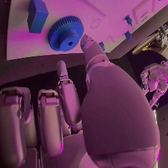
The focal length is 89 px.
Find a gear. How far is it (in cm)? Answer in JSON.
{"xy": [66, 33], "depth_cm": 11.9}
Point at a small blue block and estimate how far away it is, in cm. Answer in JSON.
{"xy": [38, 12], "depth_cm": 6.0}
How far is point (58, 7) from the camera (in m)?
0.092
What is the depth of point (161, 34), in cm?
112.1
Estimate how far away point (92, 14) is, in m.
0.133
